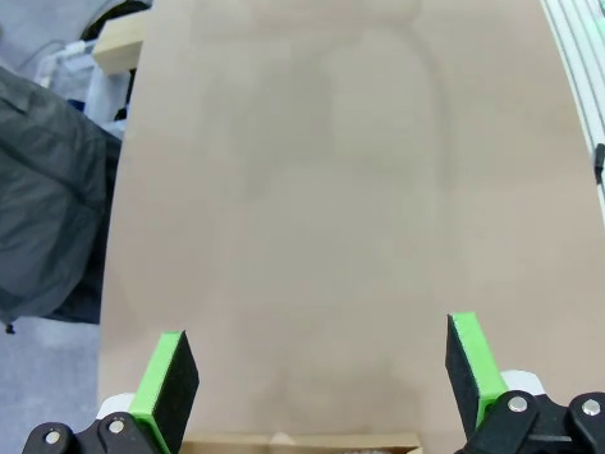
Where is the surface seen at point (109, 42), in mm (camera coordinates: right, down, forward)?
(-757, -707, 1602)

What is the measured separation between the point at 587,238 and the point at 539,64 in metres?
0.235

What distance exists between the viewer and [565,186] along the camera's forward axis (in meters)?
0.473

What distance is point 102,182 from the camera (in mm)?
729

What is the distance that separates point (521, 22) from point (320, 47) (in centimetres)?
28.3

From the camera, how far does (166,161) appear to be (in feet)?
1.894

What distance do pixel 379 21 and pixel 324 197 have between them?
0.265 metres

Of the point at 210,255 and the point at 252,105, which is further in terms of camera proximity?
the point at 252,105

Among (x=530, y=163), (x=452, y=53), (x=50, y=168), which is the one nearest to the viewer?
(x=530, y=163)

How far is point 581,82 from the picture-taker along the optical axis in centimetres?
64.6

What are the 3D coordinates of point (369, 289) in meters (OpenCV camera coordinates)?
(0.070, 0.066, 0.485)

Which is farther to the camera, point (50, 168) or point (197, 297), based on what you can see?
point (50, 168)

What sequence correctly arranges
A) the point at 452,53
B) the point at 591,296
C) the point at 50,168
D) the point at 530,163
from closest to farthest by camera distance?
the point at 591,296
the point at 530,163
the point at 452,53
the point at 50,168

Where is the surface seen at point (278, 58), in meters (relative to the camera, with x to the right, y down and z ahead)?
(-0.033, -0.225, 0.593)

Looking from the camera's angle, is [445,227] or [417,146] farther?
[417,146]

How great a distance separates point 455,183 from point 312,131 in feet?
0.593

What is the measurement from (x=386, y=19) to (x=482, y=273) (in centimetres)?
35.8

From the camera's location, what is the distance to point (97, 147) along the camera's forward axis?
2.374 ft

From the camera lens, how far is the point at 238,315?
50.2cm

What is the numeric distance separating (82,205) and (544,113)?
674mm

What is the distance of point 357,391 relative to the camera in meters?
0.456

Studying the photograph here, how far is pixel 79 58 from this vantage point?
1.802 metres

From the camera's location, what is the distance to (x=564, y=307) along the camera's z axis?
43.7cm
